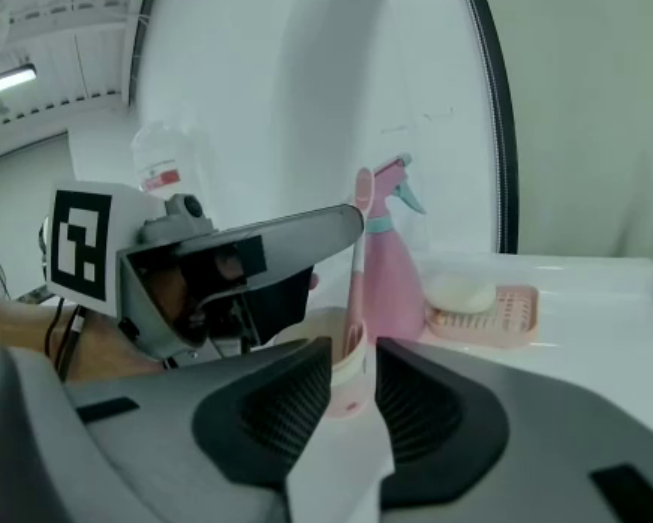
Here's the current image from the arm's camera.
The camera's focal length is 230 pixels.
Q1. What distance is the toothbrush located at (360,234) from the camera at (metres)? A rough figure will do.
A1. 0.13 metres

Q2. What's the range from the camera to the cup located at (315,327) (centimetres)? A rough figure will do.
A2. 20 centimetres

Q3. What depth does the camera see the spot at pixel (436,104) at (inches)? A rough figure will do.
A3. 9 inches

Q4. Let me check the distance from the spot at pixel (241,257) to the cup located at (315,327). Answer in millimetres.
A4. 109 millimetres

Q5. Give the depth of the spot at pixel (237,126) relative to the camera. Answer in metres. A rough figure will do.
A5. 0.57 metres

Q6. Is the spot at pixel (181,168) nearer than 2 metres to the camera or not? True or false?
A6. true

